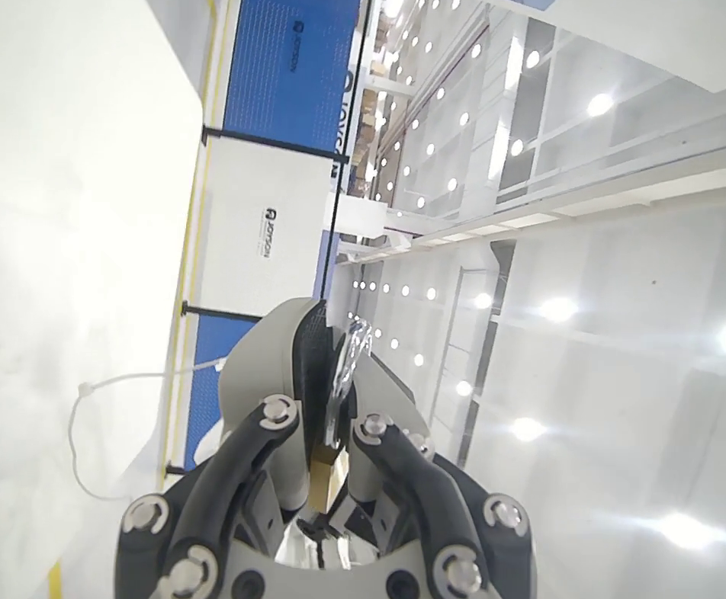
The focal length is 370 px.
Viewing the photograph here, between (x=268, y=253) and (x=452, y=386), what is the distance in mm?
6453

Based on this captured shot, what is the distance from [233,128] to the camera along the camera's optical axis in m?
3.05

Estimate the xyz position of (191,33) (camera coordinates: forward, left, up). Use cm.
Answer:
(231.3, 108.4, 169.7)

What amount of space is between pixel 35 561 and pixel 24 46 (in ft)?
1.43

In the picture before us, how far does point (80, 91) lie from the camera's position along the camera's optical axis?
27.1cm

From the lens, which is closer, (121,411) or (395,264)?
(121,411)

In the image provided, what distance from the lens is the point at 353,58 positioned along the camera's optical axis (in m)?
3.15

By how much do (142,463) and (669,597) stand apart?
284.46 inches

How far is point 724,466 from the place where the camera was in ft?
15.04

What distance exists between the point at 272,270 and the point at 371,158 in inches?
284.40

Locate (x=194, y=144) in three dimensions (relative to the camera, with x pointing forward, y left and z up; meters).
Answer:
(0.588, 0.272, 0.252)

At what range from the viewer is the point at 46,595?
137.7 cm

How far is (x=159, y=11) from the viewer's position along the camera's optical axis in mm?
1833

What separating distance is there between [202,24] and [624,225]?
20.930ft

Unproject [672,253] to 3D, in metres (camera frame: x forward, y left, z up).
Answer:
(5.492, -4.498, 0.673)

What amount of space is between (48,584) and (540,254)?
7.80 m

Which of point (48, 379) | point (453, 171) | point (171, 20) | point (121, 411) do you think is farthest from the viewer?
point (453, 171)

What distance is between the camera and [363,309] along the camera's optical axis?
10246 millimetres

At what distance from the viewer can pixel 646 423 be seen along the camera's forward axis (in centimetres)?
538.8

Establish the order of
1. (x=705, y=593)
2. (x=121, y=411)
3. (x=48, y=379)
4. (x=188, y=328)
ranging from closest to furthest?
(x=48, y=379) → (x=121, y=411) → (x=188, y=328) → (x=705, y=593)

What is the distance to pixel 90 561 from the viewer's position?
1.81 meters

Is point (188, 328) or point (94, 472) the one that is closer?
point (94, 472)

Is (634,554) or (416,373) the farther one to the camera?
(416,373)
